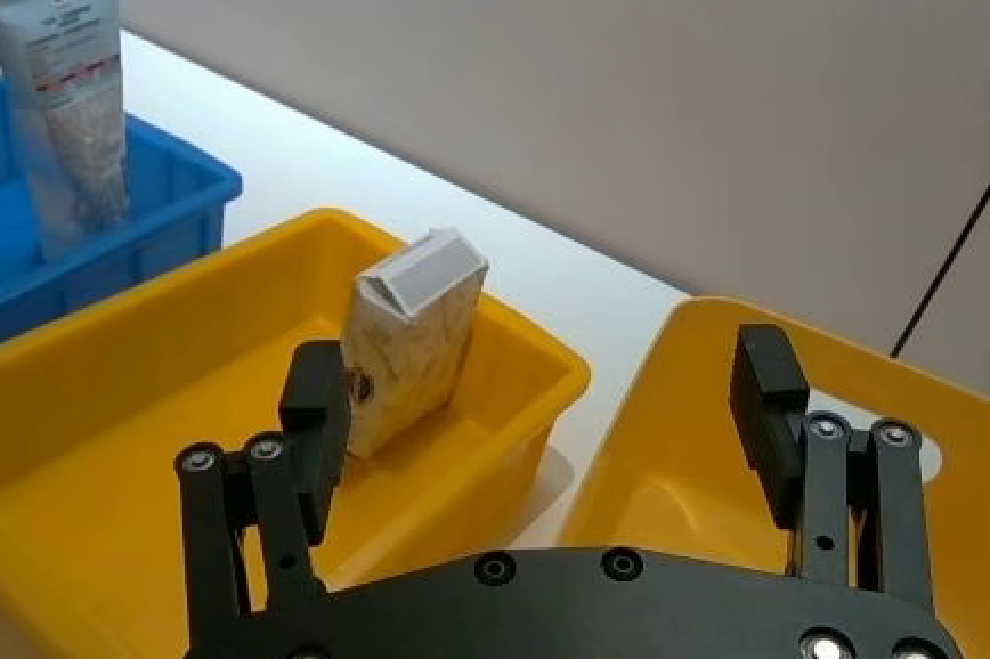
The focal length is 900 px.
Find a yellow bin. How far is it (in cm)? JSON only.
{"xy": [33, 450], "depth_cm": 38.4}
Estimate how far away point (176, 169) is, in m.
0.506
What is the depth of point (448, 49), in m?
0.637
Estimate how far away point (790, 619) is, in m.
0.110
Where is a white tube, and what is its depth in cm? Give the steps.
Location: (53, 17)
Opposite edges: (15, 120), (121, 94)
Span in the image = √((121 - 15)² + (120 - 94)²) = 109 px
True span ≈ 5.1 cm
Depth = focal length · true span / span in the image = 900 · 5.1 / 109 = 42.1 cm
